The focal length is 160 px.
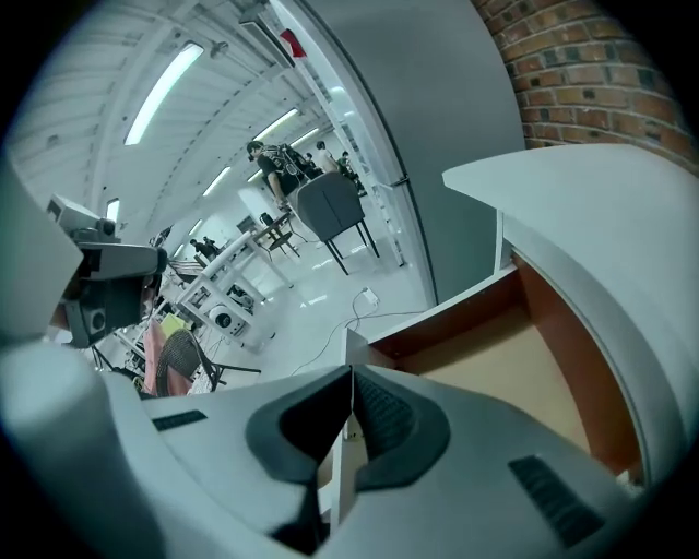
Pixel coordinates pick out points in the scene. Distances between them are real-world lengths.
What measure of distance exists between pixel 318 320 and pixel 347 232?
146.2cm

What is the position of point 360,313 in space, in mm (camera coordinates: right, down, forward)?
(58, 217, 1105)

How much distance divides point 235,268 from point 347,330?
1.730m

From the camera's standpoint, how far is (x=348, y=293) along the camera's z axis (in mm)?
1335

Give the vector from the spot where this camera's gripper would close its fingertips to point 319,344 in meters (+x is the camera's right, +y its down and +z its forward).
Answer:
(-0.223, 0.382, 0.988)

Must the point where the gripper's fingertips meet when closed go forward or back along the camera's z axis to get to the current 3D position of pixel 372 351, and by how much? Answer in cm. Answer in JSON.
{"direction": "forward", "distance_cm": 19.1}

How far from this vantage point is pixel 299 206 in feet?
3.320

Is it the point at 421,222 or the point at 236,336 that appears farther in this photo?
the point at 236,336

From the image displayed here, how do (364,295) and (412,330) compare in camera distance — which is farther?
(364,295)

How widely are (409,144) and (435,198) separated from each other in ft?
0.601

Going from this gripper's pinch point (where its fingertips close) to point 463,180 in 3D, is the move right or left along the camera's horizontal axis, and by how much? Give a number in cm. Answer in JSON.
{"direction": "right", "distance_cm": 12.0}

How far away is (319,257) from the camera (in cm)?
216.1

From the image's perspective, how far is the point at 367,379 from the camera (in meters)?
0.089

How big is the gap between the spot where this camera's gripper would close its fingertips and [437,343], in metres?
0.253

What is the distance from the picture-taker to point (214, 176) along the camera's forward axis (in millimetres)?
3295

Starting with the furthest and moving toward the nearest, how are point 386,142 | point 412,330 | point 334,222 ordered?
point 334,222 > point 386,142 > point 412,330

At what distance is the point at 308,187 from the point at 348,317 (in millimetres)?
907

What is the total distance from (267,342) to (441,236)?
1.609 m

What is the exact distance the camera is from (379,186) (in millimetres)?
653

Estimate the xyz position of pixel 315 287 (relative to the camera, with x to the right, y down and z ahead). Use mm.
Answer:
(-383, 58, 1663)

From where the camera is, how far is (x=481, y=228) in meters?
0.522

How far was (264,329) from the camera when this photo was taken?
1.589 m

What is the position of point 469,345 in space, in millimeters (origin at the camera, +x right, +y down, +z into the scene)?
(210, 114, 249)

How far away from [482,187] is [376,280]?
1172 millimetres

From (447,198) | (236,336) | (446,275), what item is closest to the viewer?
(447,198)

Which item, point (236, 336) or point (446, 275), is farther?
point (236, 336)

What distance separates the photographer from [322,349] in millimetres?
1048
